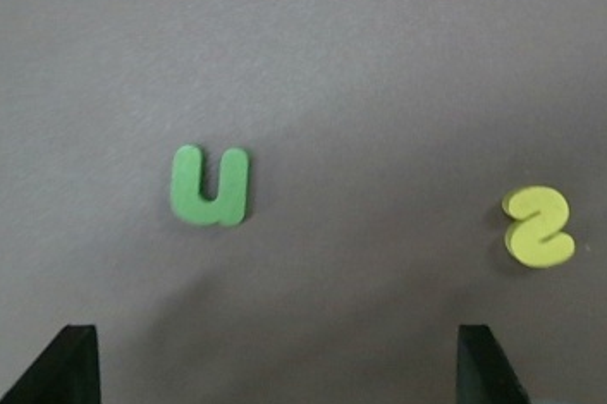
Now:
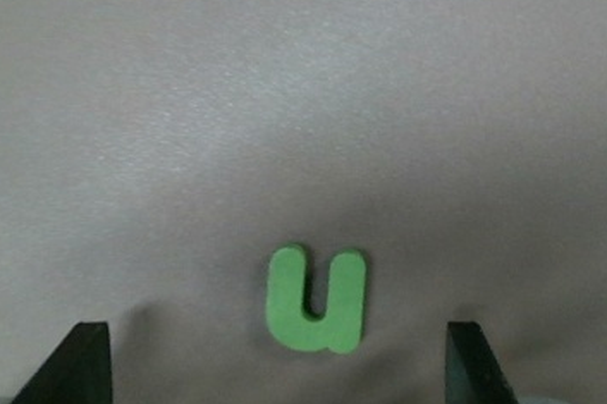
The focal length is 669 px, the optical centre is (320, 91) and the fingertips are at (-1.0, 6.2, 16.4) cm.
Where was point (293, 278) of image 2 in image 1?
[192, 169]
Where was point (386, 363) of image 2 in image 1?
[266, 238]
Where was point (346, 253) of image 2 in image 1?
[233, 150]
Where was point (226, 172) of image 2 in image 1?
[140, 89]
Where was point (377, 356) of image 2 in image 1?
[258, 231]
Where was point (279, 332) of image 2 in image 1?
[180, 210]
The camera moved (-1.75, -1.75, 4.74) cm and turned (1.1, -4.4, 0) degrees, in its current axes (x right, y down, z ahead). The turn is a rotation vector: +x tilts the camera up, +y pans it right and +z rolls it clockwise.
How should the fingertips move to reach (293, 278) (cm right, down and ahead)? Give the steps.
Match in image 1: (192, 169)
Lens distortion: small
Without the rotation = (192, 169) rotated by (-1.1, 4.4, 0) degrees = (244, 181)
Disparity in y = 181 - 278 = -97 px
Pixels from centre = 181 - 91 = 90 px
Depth = (focal length * move down - pixels from centre * move ahead) / disparity = (669 * (-1.75) - 90 * 4.74) / (-97) = (-1170.75 - 426.6) / (-97) = -1597.35 / (-97) = 16.5 cm
Right of the camera = (x - centre x) * depth / focal length = (293 - 320) * 16.5 / 669 = -0.7 cm
Down from the camera = (y - centre y) * depth / focal length = (278 - 91) * 16.5 / 669 = 4.6 cm
Offset = (right, down, depth) - fingertips = (-0.7, 4.6, 16.5) - (-1.0, 6.2, 16.4) = (0.3, -1.6, 0.1) cm
Between the fingers? maybe
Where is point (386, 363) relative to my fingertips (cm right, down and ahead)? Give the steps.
Match in image 1: (266, 238)
Lens distortion: small
Without the rotation = (266, 238) rotated by (-1.1, 4.4, 0) degrees = (317, 251)
Disparity in y = 251 - 363 = -112 px
Pixels from centre = 251 - 91 = 160 px
Depth = (focal length * move down - pixels from centre * move ahead) / disparity = (669 * (-1.75) - 160 * 4.74) / (-112) = (-1170.75 - 758.4) / (-112) = -1929.15 / (-112) = 17.2 cm
Right of the camera = (x - centre x) * depth / focal length = (386 - 320) * 17.2 / 669 = 1.7 cm
Down from the camera = (y - centre y) * depth / focal length = (363 - 91) * 17.2 / 669 = 7.0 cm
Offset = (right, down, depth) - fingertips = (1.7, 7.0, 17.2) - (-1.0, 6.2, 16.4) = (2.7, 0.8, 0.8) cm
Between the fingers? maybe
